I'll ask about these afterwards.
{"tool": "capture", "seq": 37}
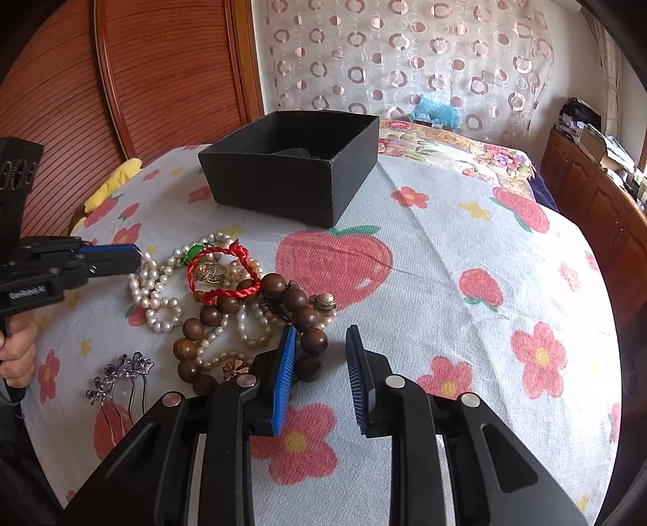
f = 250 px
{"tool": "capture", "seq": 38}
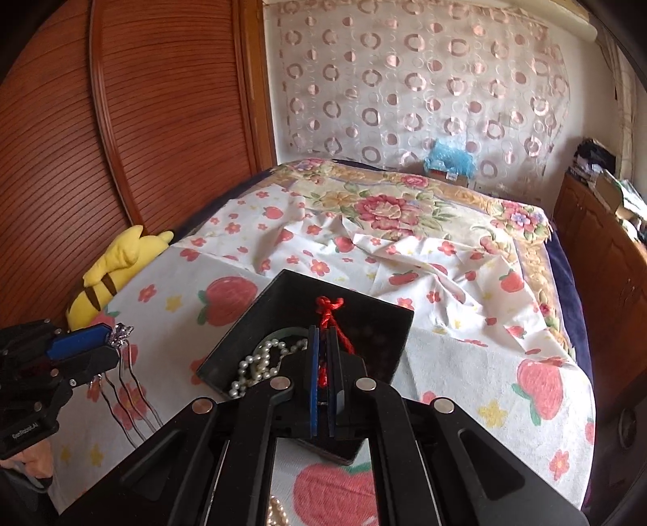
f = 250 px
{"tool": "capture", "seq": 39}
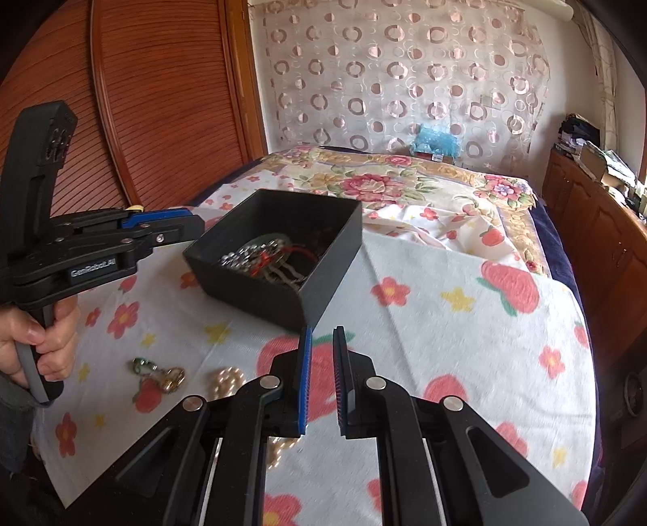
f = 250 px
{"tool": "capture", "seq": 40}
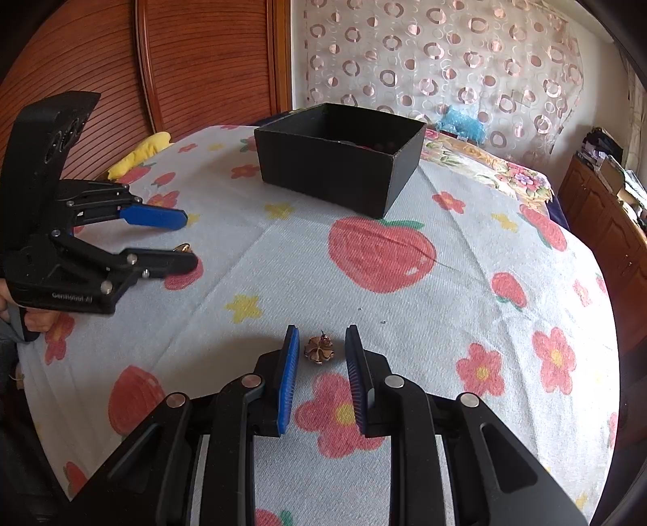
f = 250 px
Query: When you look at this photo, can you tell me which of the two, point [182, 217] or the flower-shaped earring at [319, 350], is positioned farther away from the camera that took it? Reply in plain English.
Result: Point [182, 217] is further.
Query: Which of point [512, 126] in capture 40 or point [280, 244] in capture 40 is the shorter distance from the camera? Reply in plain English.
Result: The closer one is point [280, 244] in capture 40.
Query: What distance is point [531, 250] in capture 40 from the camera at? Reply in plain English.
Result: 17.5 cm, roughly.
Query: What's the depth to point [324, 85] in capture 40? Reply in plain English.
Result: The camera is 172.1 cm from point [324, 85] in capture 40.
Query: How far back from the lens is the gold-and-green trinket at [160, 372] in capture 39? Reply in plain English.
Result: 17.4 cm.
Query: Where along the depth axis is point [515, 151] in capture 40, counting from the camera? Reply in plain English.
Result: 130.0 cm from the camera.
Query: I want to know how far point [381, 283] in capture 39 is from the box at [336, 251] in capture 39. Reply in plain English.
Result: Approximately 6.2 cm.
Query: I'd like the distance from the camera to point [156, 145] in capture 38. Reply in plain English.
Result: It's roughly 66.3 cm from the lens.
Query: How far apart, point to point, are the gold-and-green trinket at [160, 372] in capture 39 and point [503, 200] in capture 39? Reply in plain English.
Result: Looks like 124.8 cm.
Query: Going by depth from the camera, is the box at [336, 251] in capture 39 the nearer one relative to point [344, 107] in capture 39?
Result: Yes.
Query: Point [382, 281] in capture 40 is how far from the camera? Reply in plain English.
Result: Approximately 15.4 cm.
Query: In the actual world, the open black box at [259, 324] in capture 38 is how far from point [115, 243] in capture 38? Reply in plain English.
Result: I'd say 53.0 cm.
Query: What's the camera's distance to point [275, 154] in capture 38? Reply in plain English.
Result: Around 211.5 cm.
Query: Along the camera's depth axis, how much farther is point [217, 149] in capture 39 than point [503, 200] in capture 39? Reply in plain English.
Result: Approximately 17.8 cm.
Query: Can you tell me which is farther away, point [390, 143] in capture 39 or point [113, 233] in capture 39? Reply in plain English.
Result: Point [390, 143] in capture 39.
